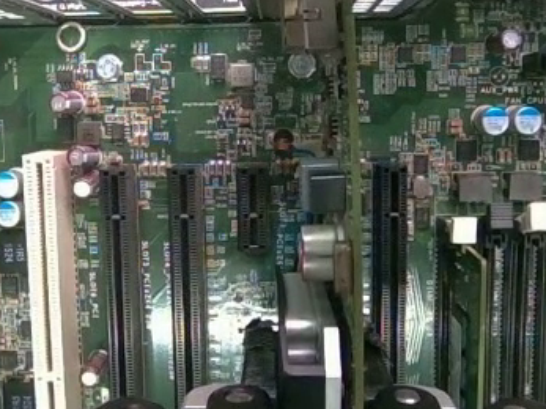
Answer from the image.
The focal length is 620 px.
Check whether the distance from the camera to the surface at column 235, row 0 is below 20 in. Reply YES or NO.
YES

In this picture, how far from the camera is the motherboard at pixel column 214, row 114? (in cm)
18.7 cm

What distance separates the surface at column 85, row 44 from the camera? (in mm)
184 mm

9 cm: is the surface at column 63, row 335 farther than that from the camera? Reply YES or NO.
YES

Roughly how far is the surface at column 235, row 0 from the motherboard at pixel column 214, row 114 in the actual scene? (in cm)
4.0 cm

